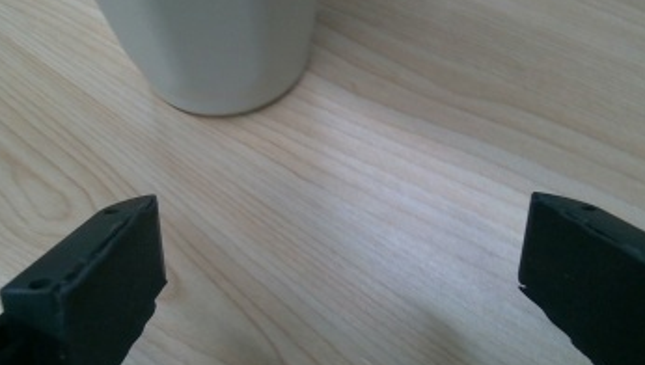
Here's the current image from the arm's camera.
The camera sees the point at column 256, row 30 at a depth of 125 millimetres.
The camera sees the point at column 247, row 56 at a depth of 131 millimetres.
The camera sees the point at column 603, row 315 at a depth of 70 millimetres.
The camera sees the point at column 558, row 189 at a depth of 143 millimetres.
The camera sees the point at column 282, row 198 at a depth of 138 millimetres.
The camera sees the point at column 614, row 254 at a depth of 67 millimetres.
